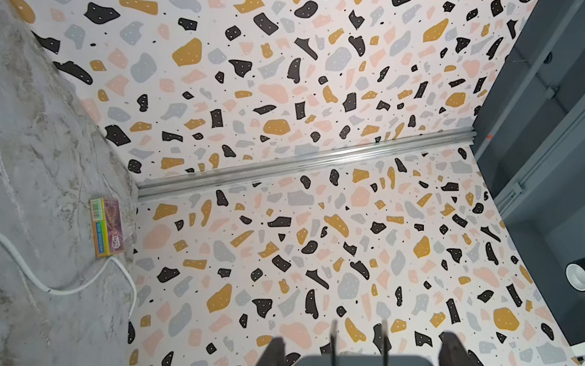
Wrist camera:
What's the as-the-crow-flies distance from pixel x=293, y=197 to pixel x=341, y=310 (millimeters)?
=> roughly 294 mm
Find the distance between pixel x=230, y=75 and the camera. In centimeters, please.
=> roughly 68.0 cm
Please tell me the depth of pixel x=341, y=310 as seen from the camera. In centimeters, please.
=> roughly 75.7 cm
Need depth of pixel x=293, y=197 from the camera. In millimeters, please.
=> roughly 898 mm
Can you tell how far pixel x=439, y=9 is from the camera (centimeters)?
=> roughly 63.6 cm
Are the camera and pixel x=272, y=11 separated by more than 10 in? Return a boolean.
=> true
